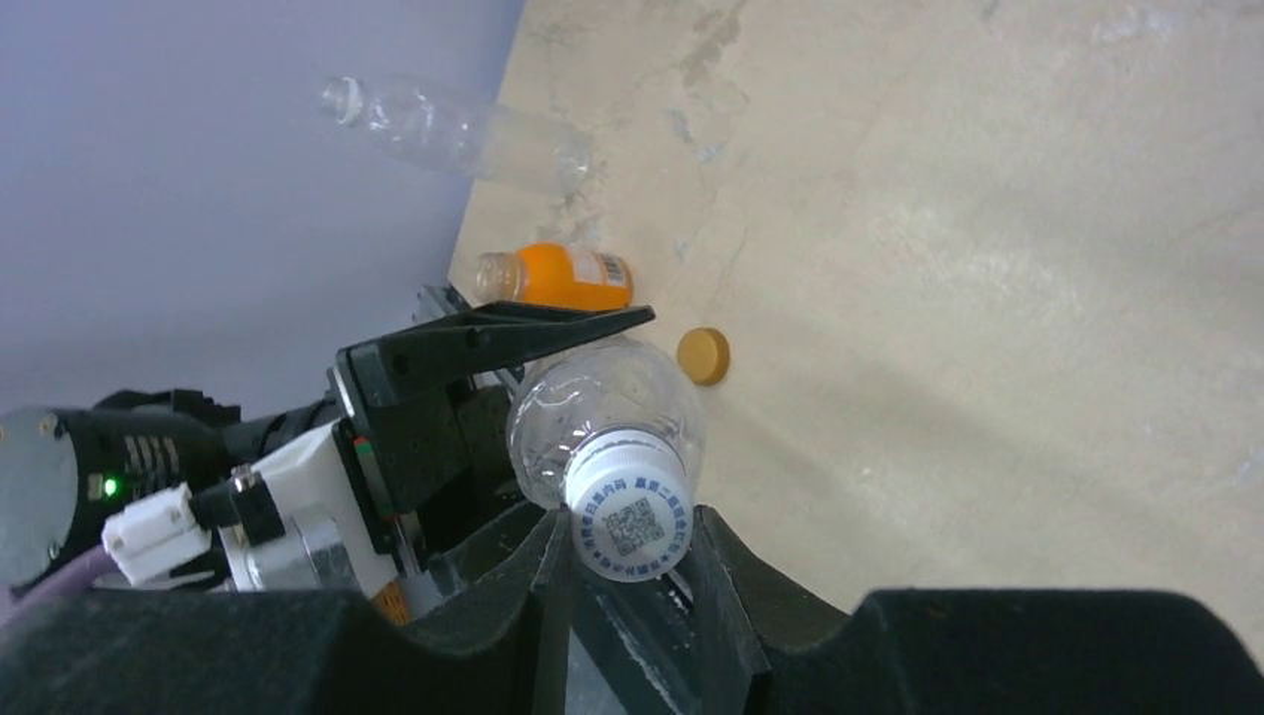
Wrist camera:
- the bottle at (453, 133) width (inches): 2.3
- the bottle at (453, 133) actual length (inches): 8.3
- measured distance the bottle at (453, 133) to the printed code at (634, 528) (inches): 16.6
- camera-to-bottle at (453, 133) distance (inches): 18.9
